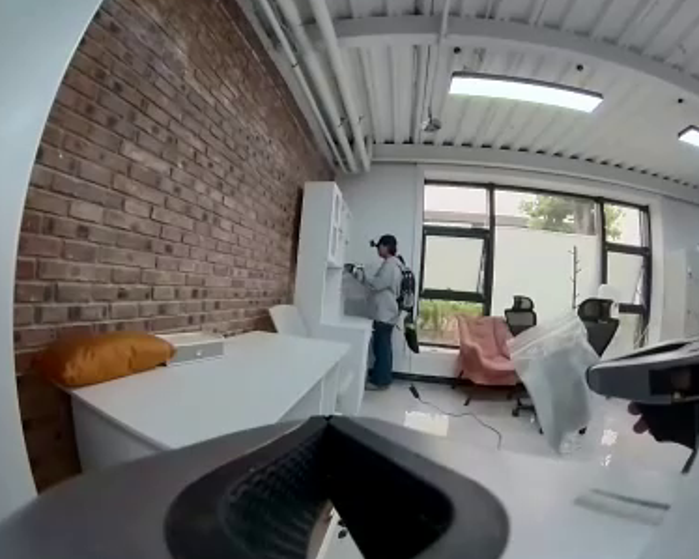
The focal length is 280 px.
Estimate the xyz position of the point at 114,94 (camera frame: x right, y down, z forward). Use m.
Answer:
(-0.713, -0.585, 0.615)

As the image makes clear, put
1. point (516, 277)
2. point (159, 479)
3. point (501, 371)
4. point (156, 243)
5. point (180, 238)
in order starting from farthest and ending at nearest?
1. point (516, 277)
2. point (501, 371)
3. point (180, 238)
4. point (156, 243)
5. point (159, 479)

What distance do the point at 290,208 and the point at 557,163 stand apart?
3.60 m

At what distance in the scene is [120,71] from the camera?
609 mm

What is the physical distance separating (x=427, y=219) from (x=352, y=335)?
2219mm

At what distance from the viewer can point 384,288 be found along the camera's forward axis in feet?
9.37

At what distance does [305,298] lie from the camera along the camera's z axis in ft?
7.28

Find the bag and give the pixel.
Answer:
(557, 378)

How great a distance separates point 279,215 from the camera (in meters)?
1.99

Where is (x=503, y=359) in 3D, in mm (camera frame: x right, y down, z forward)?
(1657, 849, 2781)

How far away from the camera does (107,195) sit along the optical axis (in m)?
0.67

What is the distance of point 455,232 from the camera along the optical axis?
11.999 feet

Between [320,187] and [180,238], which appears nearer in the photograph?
[180,238]

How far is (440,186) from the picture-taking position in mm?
3715

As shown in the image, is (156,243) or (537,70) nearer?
(156,243)

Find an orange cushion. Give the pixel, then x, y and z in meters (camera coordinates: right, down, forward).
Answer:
(101, 356), at (-0.617, 0.192, 0.544)

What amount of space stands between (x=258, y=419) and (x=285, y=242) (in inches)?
67.13

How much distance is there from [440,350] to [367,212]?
1.95 meters

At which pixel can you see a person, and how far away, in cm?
[382,311], 286.8 cm

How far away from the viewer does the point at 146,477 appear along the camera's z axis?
0.05m
